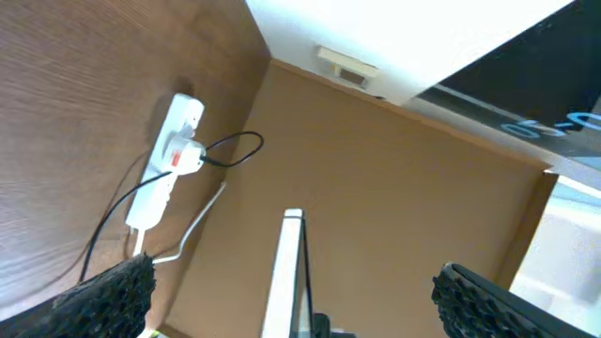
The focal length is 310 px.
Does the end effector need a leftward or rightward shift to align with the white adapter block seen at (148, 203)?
Going by the photo, left.

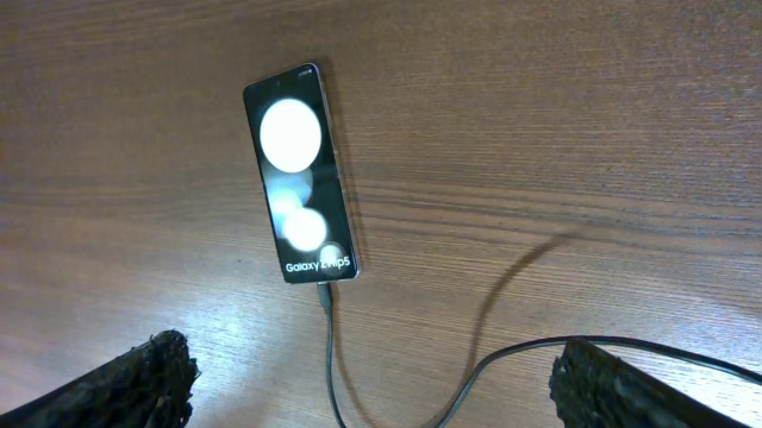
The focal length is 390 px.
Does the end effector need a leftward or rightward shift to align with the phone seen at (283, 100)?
Going by the photo, left.

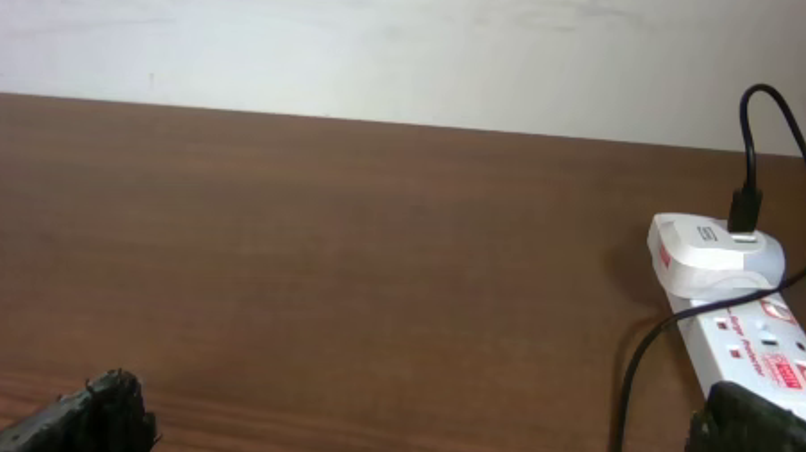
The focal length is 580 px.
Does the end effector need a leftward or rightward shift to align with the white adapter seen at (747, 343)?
Going by the photo, right.

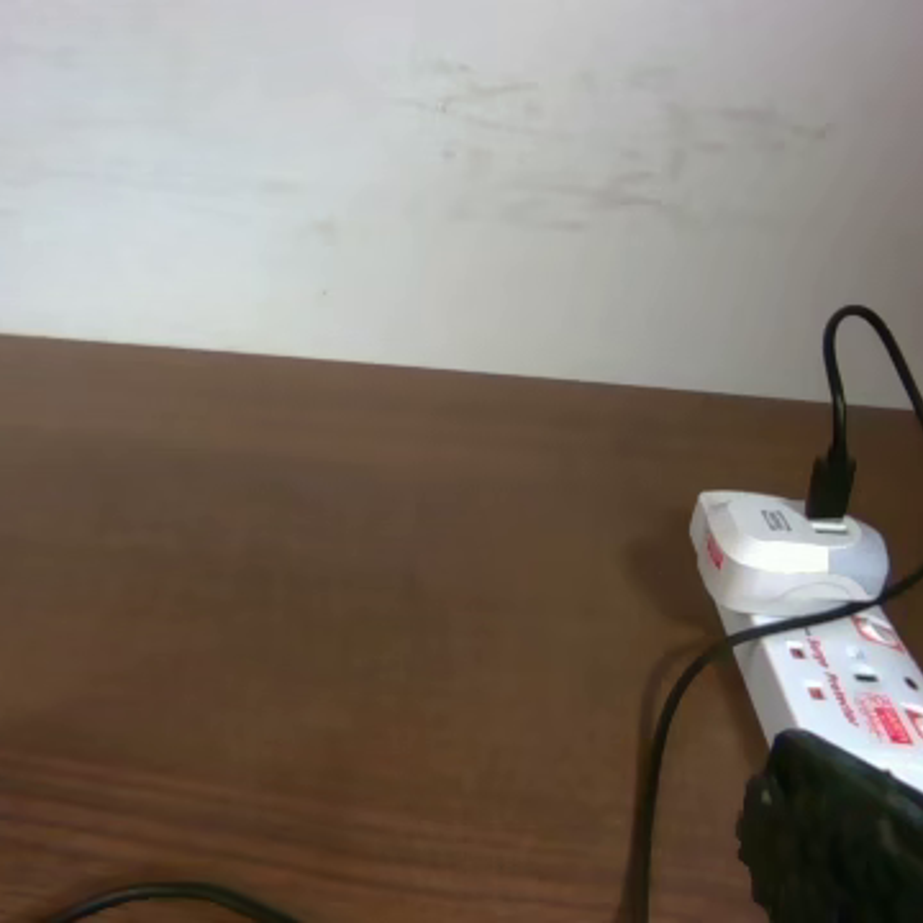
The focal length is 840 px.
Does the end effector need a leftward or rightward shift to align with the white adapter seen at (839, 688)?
Going by the photo, right.

